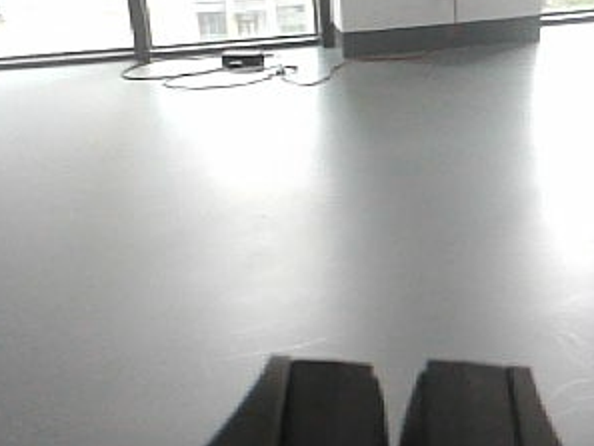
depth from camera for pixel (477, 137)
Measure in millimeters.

3020

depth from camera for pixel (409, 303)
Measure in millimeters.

2064

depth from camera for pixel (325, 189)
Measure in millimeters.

2697

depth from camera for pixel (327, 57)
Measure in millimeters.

4114

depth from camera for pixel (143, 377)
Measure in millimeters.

1879

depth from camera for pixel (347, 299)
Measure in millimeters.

2096

